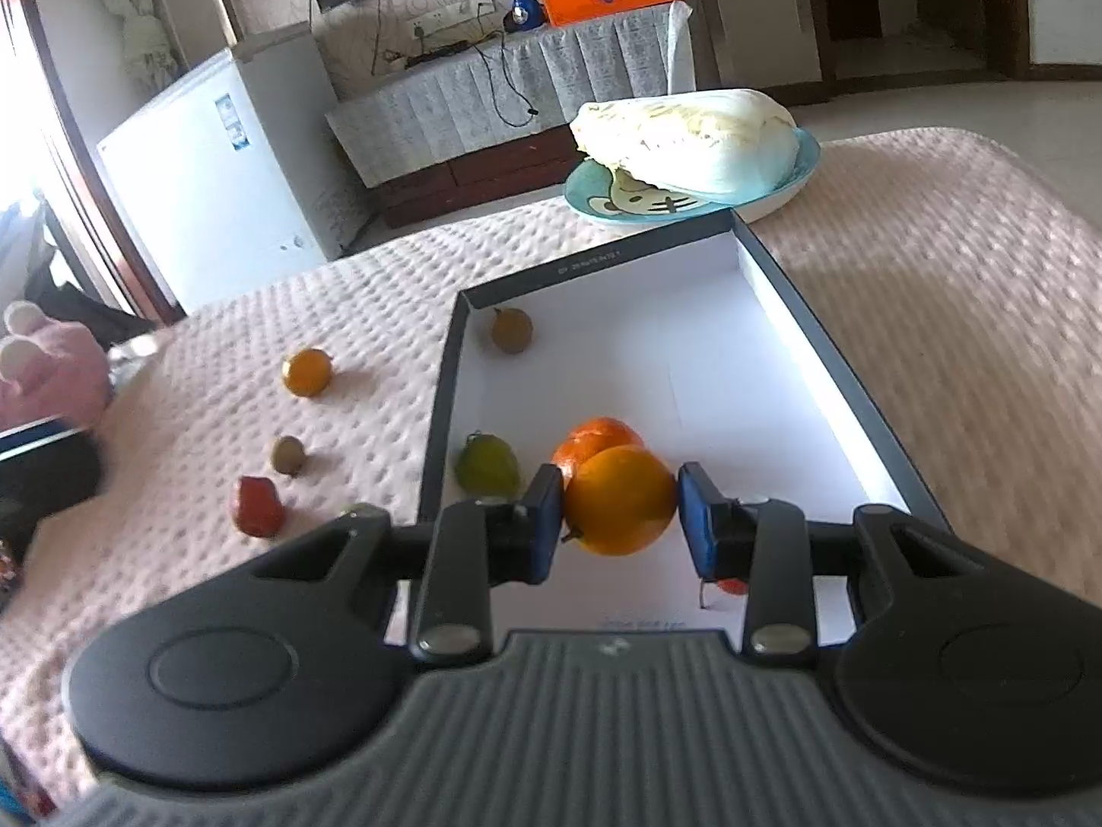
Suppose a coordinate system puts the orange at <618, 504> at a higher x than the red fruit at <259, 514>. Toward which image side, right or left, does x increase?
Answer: right
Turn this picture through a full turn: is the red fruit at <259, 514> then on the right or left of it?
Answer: left
